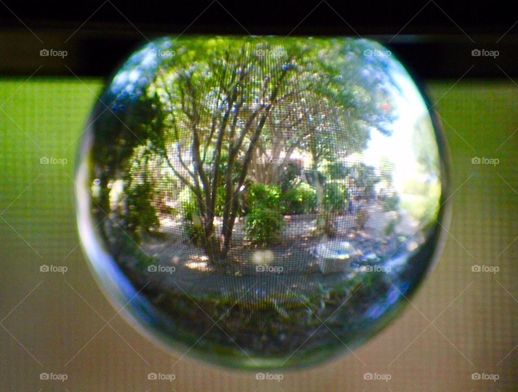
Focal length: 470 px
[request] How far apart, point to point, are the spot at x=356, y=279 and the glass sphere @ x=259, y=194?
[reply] 2.2cm.
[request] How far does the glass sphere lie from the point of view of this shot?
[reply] 7.5cm.
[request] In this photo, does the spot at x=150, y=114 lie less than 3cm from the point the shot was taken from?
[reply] No.
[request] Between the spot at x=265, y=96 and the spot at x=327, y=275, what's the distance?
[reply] 3.1cm.
